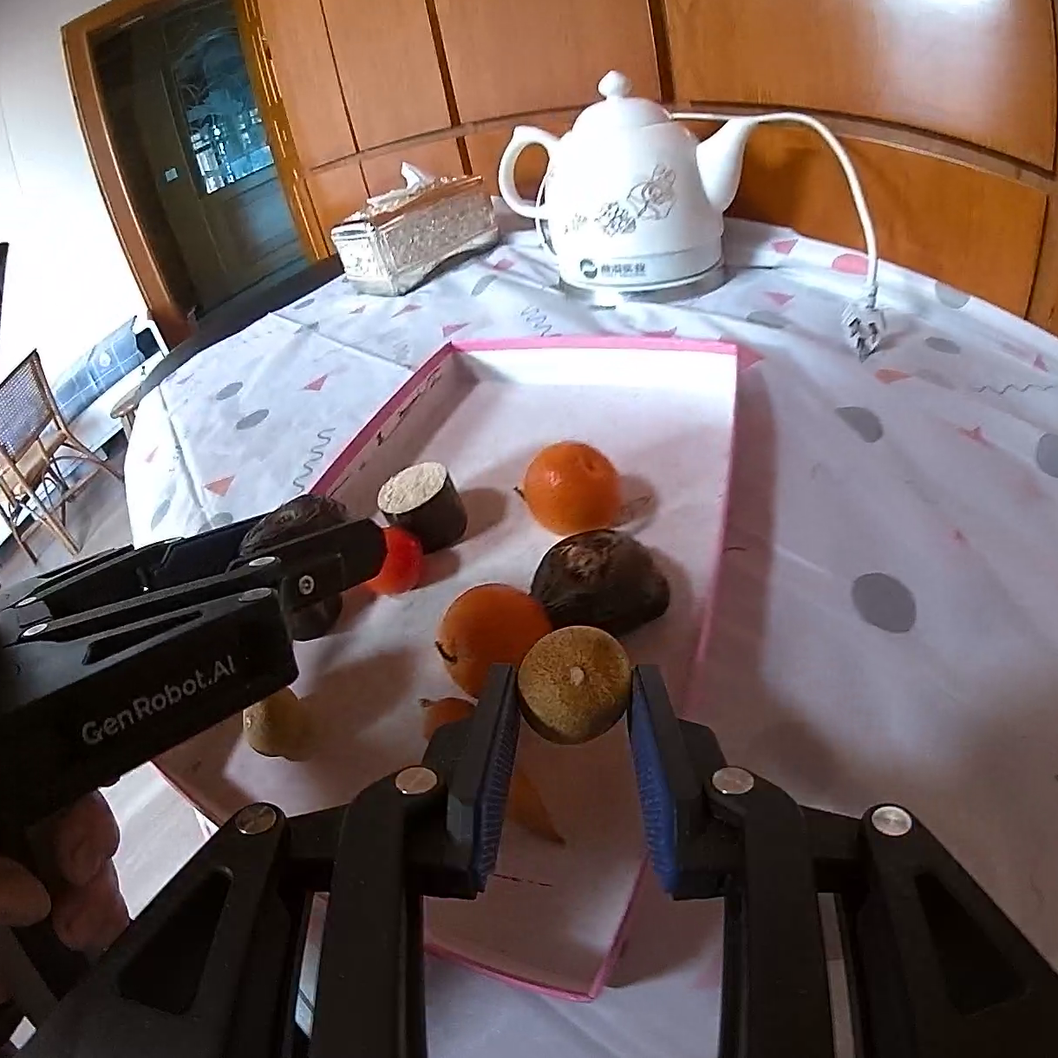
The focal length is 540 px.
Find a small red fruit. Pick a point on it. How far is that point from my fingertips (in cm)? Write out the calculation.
Where the fingertips would meet: at (576, 683), depth ≈ 12.9 cm
Small red fruit: at (400, 560), depth ≈ 21.0 cm
Forward = object depth - fingertip depth = 21.0 - 12.9 = 8.1 cm
Right of the fingertips ≈ -7.1 cm
Down from the fingertips ≈ -2.7 cm
Total distance = √(forward² + right² + down²) = √(8.1² + (-7.1)² + (-2.7)²) = 11.1 cm
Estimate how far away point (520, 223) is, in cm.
60.6
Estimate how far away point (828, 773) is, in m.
0.147
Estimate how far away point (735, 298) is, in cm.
37.7
